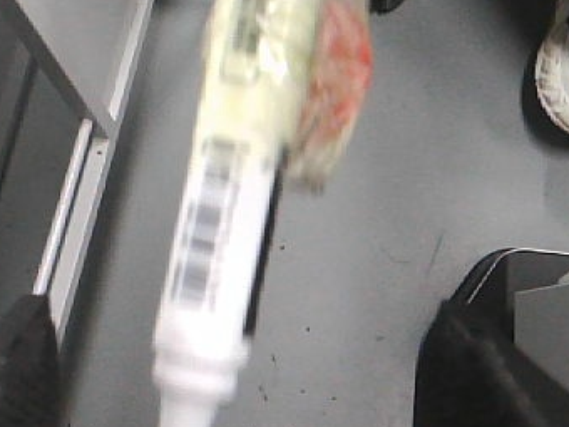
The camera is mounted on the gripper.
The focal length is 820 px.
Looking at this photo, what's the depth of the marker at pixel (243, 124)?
11.4 cm.
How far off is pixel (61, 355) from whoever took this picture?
109.3 cm.
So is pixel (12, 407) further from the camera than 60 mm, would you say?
Yep.
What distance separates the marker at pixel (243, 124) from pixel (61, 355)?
103.9 cm.
